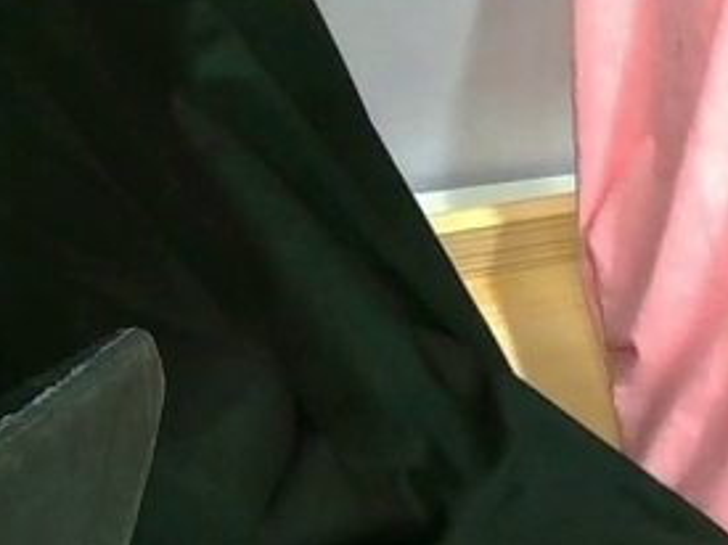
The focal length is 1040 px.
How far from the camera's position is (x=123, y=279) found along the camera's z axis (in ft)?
0.995

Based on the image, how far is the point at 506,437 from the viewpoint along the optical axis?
443 mm

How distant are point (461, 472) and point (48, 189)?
8.70 inches

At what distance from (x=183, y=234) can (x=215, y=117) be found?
0.068 meters

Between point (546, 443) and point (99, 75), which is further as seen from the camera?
point (546, 443)

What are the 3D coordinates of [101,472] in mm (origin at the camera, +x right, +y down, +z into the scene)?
(-31, 24, 130)

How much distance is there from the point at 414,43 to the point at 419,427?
274mm

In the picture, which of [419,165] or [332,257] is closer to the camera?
[332,257]

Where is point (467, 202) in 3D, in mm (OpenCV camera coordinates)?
(71, -47, 692)

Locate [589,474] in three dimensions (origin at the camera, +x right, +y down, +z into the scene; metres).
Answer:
(0.095, 0.085, 0.431)

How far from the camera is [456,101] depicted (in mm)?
651

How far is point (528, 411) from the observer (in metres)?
0.451

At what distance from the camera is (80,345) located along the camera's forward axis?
0.276 m

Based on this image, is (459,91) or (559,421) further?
(459,91)

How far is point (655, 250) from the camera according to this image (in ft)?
1.645

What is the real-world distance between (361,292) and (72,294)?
16.9 cm

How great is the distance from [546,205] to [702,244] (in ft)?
0.573

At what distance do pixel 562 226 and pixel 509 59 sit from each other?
10.9 cm

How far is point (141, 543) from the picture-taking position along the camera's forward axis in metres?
0.254

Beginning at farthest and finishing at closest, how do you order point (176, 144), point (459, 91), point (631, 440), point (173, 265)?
point (459, 91) > point (631, 440) > point (176, 144) > point (173, 265)

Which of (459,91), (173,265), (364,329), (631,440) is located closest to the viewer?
(173,265)

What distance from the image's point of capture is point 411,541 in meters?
0.393

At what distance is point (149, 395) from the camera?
14.7 cm
